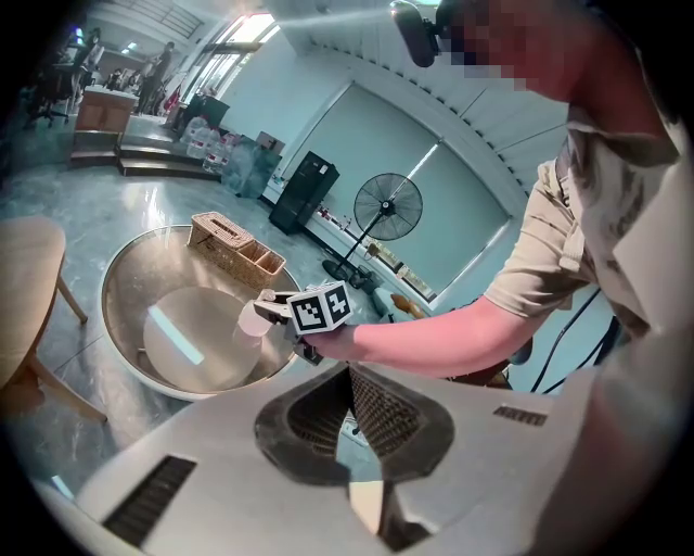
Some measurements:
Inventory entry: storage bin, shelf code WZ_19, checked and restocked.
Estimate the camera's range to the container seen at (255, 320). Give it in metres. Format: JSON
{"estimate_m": 0.32}

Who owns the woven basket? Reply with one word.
Unknown

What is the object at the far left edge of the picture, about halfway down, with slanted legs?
It is a piece of light wooden furniture, such as a chair or a table.

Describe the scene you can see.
A person in a light short-sleeved shirt is reaching out over a large indoor space with a shiny grey floor, holding a device that has a white marker cube on it. Beyond the arm are a round table with a woven item on it, a dark cabinet and a large fan. More people and some steps are visible in the background.

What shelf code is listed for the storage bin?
The shelf code listed for the storage bin is WZ_19.

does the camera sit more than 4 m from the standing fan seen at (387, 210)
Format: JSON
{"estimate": false}

